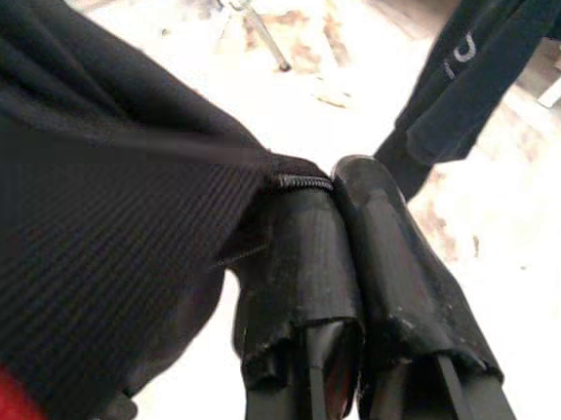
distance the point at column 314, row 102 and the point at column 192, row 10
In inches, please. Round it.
About 19 in

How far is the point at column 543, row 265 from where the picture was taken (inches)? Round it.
About 37 in

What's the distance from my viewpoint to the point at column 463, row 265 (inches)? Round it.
About 35 in

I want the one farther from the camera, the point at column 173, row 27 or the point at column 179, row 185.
The point at column 173, row 27

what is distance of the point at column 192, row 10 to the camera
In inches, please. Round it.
About 45 in

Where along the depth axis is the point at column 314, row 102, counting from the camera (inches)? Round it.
About 42 in

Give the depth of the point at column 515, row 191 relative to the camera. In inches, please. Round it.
About 40 in

